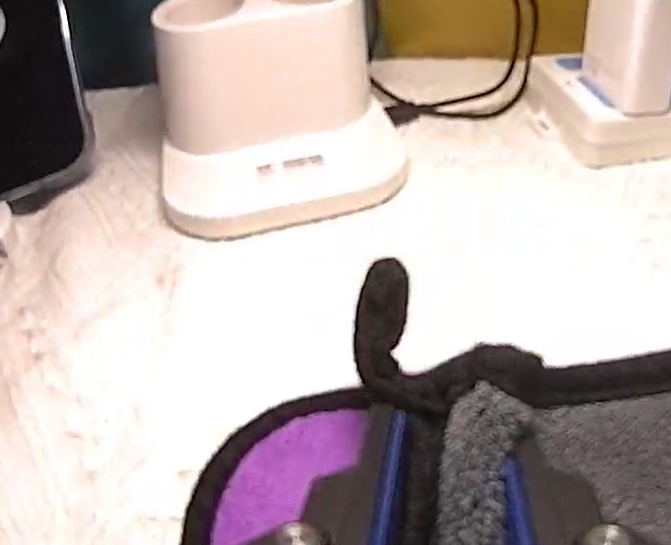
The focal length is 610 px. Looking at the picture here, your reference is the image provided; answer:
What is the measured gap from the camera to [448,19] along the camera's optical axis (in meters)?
0.290

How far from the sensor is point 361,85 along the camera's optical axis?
25.9 cm

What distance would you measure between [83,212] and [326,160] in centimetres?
11.0

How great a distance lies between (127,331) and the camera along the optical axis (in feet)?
0.646

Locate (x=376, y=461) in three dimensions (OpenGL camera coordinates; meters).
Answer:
(0.007, -0.033, -0.101)

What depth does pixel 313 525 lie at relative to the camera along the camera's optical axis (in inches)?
3.26

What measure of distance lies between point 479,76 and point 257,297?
176 mm

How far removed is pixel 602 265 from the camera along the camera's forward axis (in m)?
0.200

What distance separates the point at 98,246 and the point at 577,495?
204mm

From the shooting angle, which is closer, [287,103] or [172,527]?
[172,527]

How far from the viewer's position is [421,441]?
4.66 inches

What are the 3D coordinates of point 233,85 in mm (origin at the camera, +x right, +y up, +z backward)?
(-43, 75, -235)

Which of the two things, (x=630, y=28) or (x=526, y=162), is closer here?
(x=630, y=28)

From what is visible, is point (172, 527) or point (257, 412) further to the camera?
point (257, 412)

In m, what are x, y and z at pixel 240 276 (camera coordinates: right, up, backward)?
(-0.034, -0.001, -0.213)

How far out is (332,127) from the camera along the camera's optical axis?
256 millimetres

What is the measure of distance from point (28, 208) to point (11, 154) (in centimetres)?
2.7

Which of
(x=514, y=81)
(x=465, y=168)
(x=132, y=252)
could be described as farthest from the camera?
(x=514, y=81)

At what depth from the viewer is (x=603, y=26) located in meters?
0.230

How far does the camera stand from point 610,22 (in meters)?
0.225

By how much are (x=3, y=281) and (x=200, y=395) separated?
11.2 centimetres

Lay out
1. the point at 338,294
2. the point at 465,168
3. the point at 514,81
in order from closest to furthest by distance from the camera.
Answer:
the point at 338,294, the point at 465,168, the point at 514,81

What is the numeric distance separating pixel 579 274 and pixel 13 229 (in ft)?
0.769
